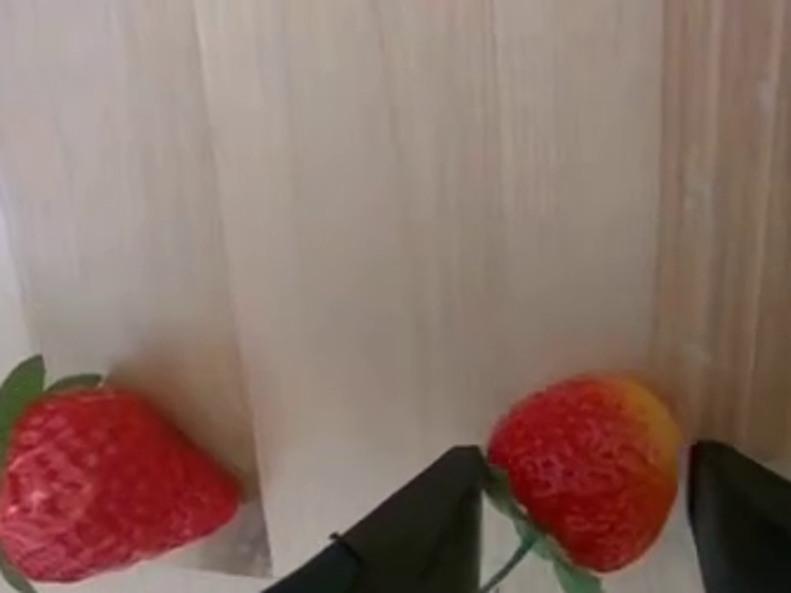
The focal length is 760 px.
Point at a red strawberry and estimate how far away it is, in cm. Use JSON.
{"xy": [114, 492], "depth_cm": 11.0}
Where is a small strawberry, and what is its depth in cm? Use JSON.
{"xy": [67, 483], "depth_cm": 10.7}
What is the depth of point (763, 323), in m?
0.095
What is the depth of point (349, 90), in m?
0.103
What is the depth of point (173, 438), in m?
0.121
